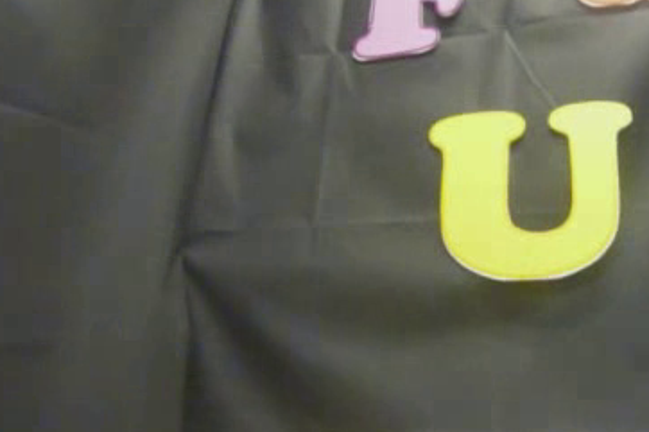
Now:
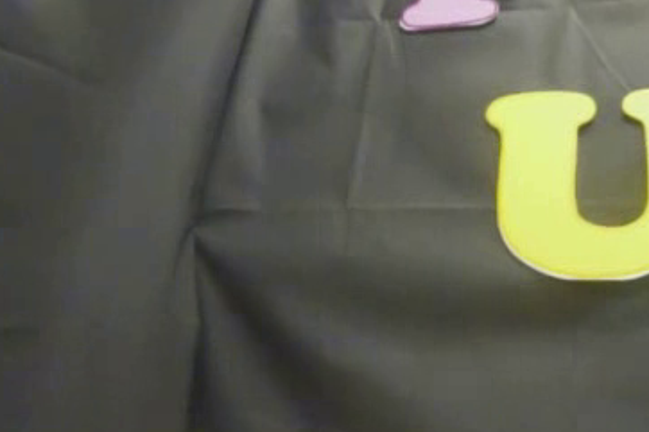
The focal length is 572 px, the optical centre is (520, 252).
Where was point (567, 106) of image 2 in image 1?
[499, 125]
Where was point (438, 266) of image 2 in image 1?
[393, 273]
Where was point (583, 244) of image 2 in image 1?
[516, 249]
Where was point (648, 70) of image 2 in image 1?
[574, 86]
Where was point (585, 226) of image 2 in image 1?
[517, 233]
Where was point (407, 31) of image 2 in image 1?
[360, 61]
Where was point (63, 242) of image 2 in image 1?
[68, 268]
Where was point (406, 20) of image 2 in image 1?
[357, 51]
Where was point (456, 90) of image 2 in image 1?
[404, 113]
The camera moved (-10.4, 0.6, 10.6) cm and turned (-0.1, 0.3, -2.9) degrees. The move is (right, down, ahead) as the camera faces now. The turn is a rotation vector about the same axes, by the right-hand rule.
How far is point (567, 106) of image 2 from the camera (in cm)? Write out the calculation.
In image 1: (499, 125)
Lens distortion: too large to triangulate
Depth ≈ 91.6 cm
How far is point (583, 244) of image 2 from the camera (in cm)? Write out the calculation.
In image 1: (516, 249)
Lens distortion: small
With the camera's turn undone = (516, 249) rotated by (0.1, -0.3, 2.9) degrees = (513, 248)
Shift in x = 513 - 583 = -70 px
Pixels from centre = 513 - 520 = -7 px
Depth = (focal length × move right - pixels from centre × move ahead) / shift = (572 × (-10.4) - (-7) × 10.6) / (-70) = (-5948.8 - (-74.2)) / (-70) = -5874.6 / (-70) = 83.9 cm
